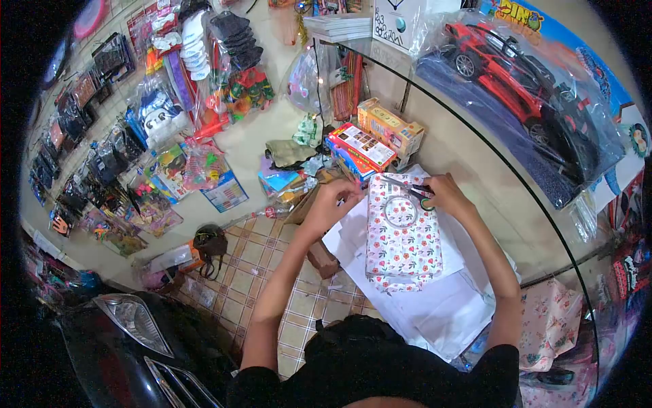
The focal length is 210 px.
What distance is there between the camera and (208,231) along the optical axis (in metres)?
1.431

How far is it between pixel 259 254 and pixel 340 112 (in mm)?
1280

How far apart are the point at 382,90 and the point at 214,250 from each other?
1642mm

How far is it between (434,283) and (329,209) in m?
0.339

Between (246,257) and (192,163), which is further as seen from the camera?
(246,257)

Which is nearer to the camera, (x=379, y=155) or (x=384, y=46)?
(x=384, y=46)

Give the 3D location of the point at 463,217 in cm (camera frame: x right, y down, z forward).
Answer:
(23.9, 3.0, 35.5)

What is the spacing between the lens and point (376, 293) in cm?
49.0

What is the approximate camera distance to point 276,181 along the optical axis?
3.612ft

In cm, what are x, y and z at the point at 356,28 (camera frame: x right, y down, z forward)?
(3.0, -31.5, 28.2)

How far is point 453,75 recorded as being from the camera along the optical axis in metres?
0.182

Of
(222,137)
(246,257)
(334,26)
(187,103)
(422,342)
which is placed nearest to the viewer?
(334,26)

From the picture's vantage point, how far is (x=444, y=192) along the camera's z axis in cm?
38.3

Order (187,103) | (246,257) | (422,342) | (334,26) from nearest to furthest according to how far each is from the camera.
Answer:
(334,26) < (422,342) < (187,103) < (246,257)

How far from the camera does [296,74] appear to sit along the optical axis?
0.690m

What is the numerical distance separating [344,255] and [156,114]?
2.882ft

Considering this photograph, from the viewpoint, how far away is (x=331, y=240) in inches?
23.46

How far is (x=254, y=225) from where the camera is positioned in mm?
1629

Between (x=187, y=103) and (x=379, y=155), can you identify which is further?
(x=187, y=103)

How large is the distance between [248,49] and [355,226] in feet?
2.436

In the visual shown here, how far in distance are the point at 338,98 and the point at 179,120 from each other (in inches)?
25.14

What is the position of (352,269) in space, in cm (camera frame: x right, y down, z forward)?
(3.4, 18.4, 55.1)

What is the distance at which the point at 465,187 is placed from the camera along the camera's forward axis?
0.501m
